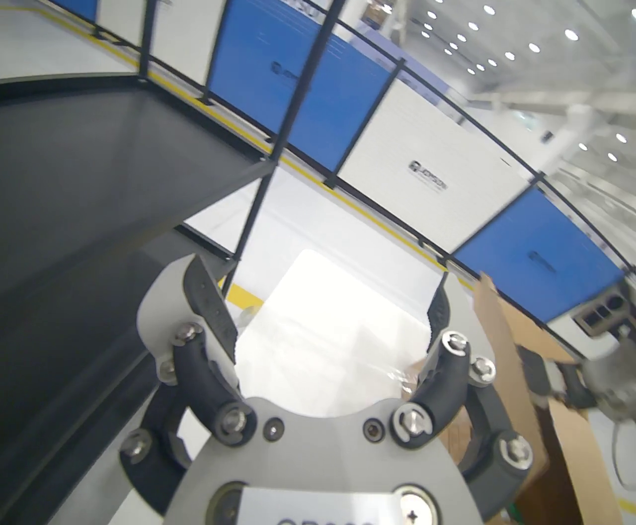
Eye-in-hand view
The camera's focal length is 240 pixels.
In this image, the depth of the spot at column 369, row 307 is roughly 53 cm.
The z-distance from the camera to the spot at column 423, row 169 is 213 cm.
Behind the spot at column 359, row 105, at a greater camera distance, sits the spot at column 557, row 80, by 105 cm.
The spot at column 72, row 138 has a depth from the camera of 29 cm.
